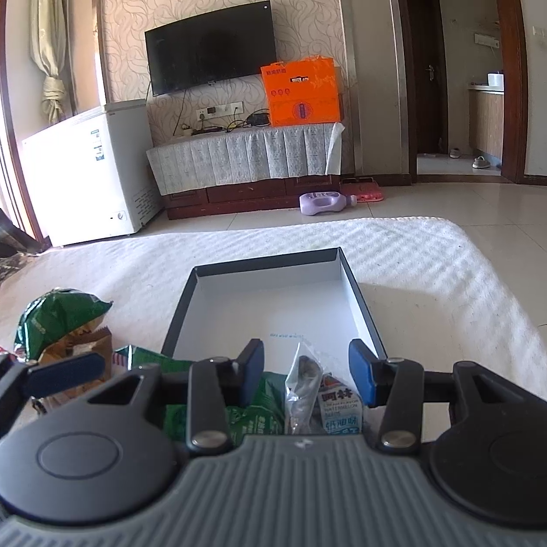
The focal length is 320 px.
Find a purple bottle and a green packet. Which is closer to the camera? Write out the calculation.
Purple bottle: pixel (313, 203), depth ≈ 180.9 cm
Green packet: pixel (265, 417), depth ≈ 16.5 cm
Depths: 16.5 < 180.9
Closer: green packet
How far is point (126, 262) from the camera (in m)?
0.492
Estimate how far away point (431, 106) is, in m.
3.088
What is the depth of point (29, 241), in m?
1.138
